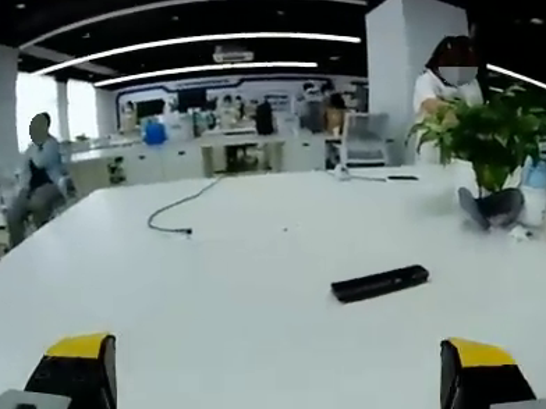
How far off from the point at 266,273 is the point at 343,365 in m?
0.214

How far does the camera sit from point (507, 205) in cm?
52.3

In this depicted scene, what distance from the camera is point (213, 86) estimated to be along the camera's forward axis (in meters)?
4.434

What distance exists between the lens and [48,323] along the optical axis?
0.300 m

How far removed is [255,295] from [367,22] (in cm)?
401.0

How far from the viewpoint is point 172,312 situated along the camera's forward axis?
35.7 cm

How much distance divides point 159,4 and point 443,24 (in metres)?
3.460

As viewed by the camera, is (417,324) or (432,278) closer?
(417,324)

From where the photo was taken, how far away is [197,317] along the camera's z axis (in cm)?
34.6

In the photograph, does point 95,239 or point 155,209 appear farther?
point 155,209

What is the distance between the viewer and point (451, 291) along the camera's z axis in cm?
35.0

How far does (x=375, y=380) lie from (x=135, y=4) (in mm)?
4152

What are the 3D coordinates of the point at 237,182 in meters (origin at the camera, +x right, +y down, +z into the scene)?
(-0.125, -0.075, 1.034)

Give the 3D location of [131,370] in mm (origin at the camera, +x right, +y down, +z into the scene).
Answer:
(-151, 178, 252)

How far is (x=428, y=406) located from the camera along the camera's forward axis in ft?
0.623

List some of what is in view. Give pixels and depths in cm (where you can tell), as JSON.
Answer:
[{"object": "slim black remote control", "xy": [380, 284], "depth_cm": 37.8}, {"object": "black cable", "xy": [153, 226]}, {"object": "big white table", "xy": [240, 253], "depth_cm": 51.9}]

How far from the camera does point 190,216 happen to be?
0.720 metres
